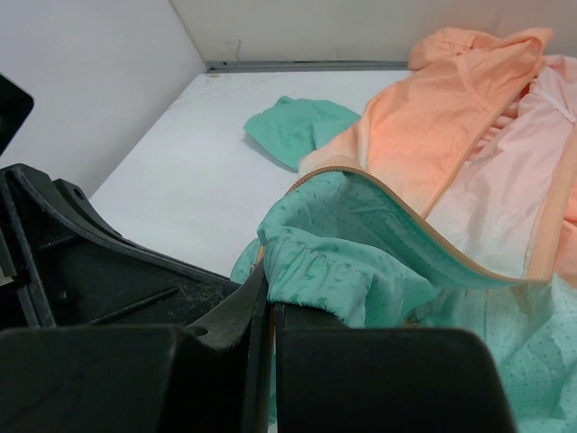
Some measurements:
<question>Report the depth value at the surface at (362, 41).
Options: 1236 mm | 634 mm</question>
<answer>634 mm</answer>
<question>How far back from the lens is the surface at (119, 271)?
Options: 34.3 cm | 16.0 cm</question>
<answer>16.0 cm</answer>
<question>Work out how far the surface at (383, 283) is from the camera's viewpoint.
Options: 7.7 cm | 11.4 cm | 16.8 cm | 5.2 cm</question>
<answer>11.4 cm</answer>
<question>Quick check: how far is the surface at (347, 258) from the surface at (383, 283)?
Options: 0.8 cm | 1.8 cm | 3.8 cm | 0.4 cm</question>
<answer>1.8 cm</answer>
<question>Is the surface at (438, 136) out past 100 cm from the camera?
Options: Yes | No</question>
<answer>No</answer>
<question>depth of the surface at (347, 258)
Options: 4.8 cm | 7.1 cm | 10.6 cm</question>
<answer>10.6 cm</answer>
